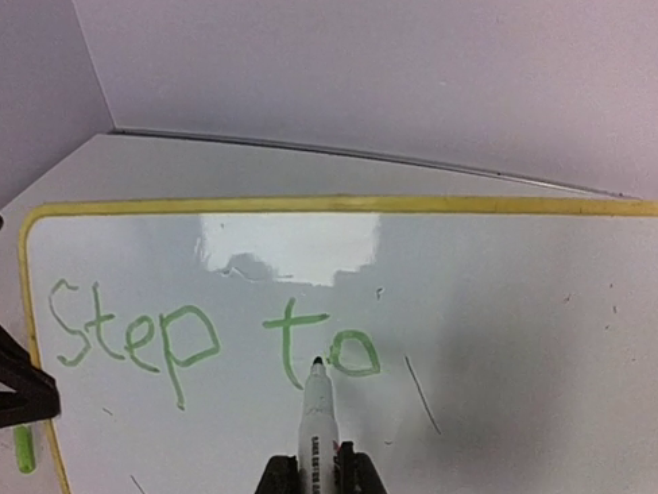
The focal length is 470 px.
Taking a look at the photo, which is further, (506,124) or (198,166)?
(198,166)

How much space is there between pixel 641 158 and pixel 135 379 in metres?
0.535

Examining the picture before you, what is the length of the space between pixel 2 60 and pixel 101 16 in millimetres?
183

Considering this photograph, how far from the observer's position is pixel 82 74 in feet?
2.349

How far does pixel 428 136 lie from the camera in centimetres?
56.1

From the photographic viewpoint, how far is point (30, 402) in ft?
0.607

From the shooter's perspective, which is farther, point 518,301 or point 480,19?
point 480,19

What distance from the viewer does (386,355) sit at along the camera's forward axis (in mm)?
162

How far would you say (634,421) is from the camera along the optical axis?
0.145 metres

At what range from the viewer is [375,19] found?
0.487 meters

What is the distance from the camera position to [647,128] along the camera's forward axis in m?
0.418

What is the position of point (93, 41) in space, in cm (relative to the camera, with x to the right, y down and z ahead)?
(-41.3, -36.2, 69.2)

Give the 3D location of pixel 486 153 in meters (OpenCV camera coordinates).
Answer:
(0.192, -0.114, 0.540)

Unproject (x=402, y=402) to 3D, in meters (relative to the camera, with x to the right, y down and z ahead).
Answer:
(0.027, 0.057, 0.163)

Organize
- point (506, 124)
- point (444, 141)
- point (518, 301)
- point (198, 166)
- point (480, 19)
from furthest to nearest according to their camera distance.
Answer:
1. point (198, 166)
2. point (444, 141)
3. point (506, 124)
4. point (480, 19)
5. point (518, 301)

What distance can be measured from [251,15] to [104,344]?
0.501 m

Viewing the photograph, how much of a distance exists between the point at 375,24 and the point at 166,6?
32.1 cm

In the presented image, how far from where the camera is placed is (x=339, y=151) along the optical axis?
638mm

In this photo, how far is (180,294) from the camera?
17.3cm

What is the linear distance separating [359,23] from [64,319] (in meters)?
0.456

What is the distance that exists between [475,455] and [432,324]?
0.056 m

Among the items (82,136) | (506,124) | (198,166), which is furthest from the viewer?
(82,136)

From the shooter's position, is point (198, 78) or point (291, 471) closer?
point (291, 471)
